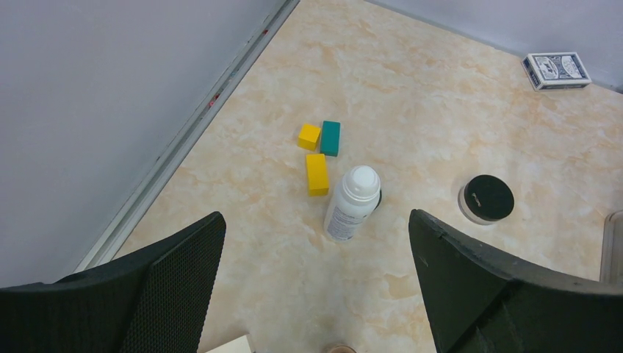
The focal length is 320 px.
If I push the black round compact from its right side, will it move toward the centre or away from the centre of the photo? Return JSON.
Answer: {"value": "toward the centre"}
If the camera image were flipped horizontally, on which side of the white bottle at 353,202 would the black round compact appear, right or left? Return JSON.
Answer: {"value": "left"}
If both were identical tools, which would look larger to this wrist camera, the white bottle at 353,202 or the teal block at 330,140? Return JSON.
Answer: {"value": "the white bottle"}
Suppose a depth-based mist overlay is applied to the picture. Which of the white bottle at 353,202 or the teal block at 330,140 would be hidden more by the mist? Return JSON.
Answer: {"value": "the teal block"}
